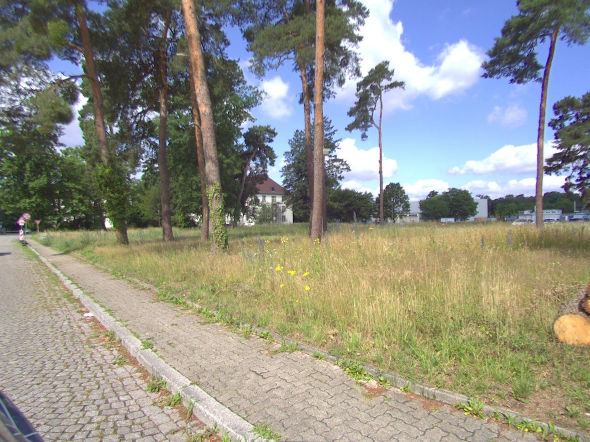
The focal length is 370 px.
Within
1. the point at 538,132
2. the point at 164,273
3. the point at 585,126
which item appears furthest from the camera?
the point at 585,126

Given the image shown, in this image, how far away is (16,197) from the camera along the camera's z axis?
56.4 m

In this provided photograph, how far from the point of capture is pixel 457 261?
6.63 m

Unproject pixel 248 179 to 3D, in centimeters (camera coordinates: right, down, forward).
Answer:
(-846, -733, 6725)

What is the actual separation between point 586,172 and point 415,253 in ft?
127

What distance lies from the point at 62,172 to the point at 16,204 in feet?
26.2

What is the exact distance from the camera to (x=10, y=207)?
5452 centimetres

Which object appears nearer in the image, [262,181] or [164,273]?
[164,273]

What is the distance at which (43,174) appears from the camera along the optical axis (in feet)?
197

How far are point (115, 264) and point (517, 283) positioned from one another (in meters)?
11.9

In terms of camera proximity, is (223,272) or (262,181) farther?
(262,181)

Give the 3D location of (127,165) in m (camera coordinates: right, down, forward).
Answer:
(-11.98, -3.87, 26.14)

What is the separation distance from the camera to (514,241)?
9.55 m

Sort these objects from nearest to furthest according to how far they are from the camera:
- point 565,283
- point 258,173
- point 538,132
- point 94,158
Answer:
point 565,283
point 538,132
point 94,158
point 258,173

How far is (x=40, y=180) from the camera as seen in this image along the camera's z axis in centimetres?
5518

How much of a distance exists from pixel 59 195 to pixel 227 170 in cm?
2871

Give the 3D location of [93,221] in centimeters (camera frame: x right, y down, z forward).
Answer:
(-3706, 2, 6740)

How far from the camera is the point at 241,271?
749 cm

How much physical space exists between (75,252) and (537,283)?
71.3ft

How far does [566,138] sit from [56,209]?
68630 millimetres

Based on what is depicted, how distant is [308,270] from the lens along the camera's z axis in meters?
7.34

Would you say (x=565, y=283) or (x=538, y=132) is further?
(x=538, y=132)

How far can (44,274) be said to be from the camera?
12185mm
